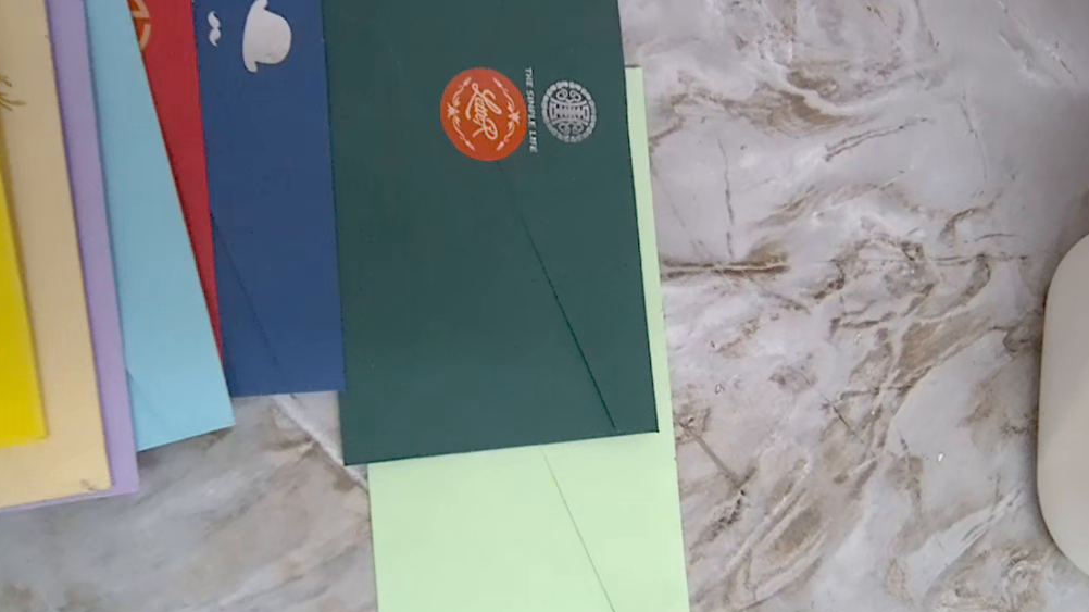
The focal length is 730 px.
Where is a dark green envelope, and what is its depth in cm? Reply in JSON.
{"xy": [478, 157], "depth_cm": 25.5}
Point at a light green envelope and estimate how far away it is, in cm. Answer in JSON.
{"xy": [533, 597], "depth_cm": 25.3}
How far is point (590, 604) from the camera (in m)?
0.258
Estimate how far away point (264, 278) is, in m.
0.233
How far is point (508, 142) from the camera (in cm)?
25.8
